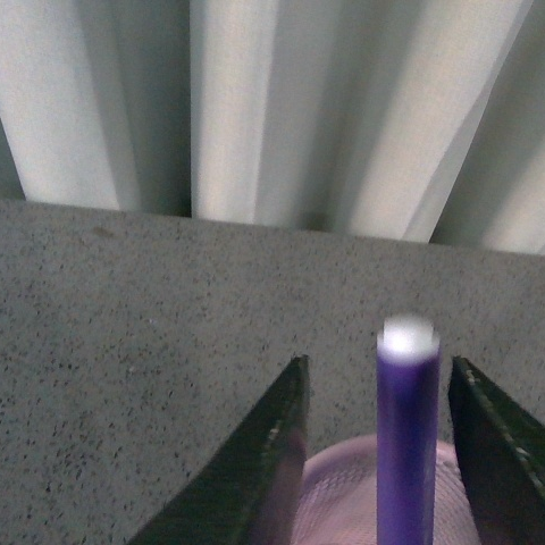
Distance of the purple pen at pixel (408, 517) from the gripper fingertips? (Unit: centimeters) 3.3 centimeters
